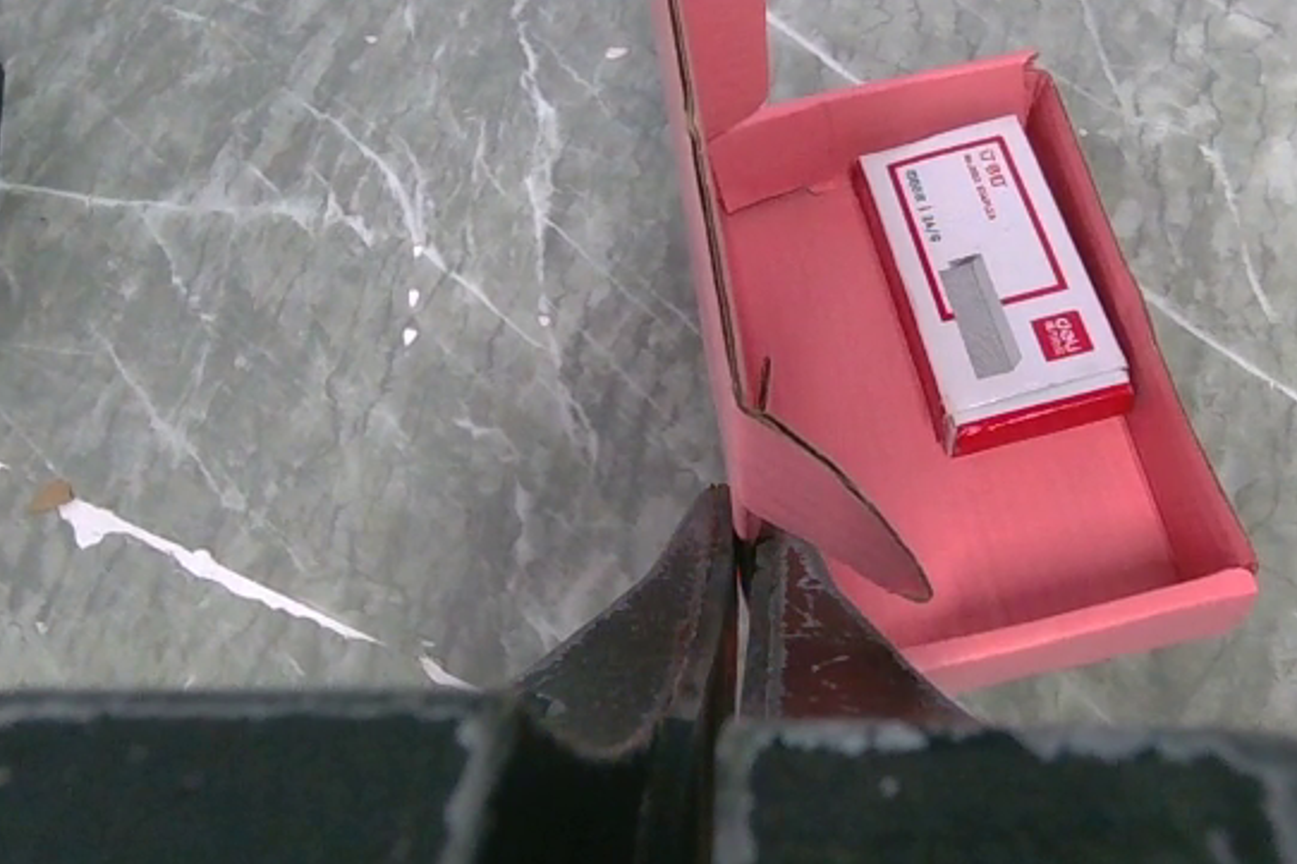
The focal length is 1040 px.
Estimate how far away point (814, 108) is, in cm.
22.5
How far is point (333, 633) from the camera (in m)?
0.235
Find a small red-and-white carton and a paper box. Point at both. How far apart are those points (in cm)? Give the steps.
Small red-and-white carton: at (1003, 319), depth ≈ 21.1 cm
Paper box: at (1039, 554), depth ≈ 20.8 cm
Gap in the image plane ≈ 4.8 cm
Depth gap = 21.1 − 20.8 = 0.3 cm
Straight-line distance = √(gap in the image plane² + depth gap²) = √(4.8² + 0.3²) = 4.8 cm
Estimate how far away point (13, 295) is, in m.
0.284
